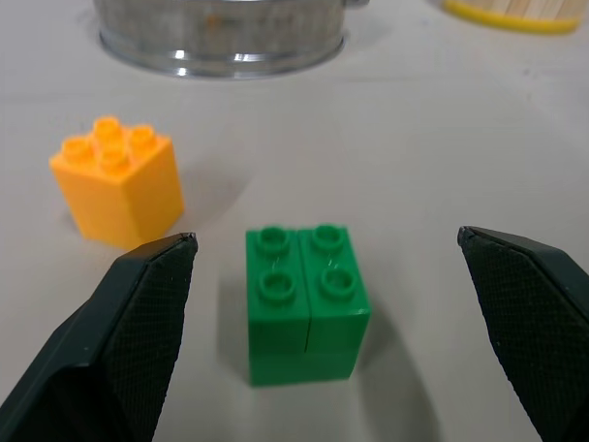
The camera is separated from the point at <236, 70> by 11.3 inches.
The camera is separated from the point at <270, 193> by 7.6 inches.
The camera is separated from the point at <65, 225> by 6.6 inches.
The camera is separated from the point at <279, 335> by 4.0 inches.
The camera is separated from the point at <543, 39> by 16.0 inches.
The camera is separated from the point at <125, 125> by 9.1 inches.
